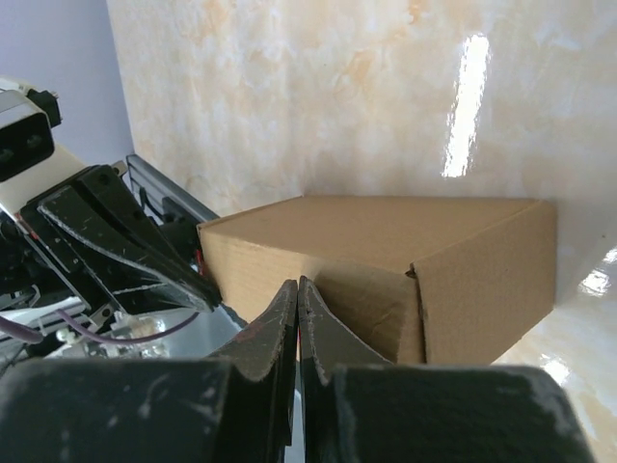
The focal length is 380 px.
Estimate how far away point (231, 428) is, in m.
0.031
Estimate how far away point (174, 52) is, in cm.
42.4
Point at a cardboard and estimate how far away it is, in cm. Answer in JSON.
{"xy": [438, 280], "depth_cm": 11.6}
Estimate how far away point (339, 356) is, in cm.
7.7
